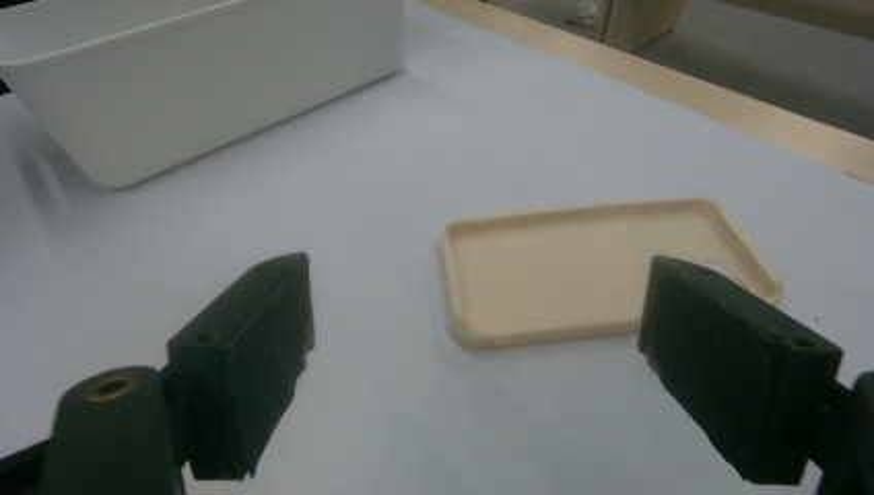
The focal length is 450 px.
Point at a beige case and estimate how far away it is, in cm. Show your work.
Position in the image: (547, 271)
Opposite edges: (449, 287), (754, 254)
Span in pixels = √((754 − 449)² + (287 − 254)²) = 307 px
Real span ≈ 16.8 cm
Distance from the camera = focal length × real span ÷ span in pixels = 450 × 16.8 ÷ 307 = 24.6 cm
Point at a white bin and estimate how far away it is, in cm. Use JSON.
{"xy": [149, 77], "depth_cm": 27.6}
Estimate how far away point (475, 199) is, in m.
0.292
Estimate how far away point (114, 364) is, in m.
0.220
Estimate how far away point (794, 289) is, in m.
0.235
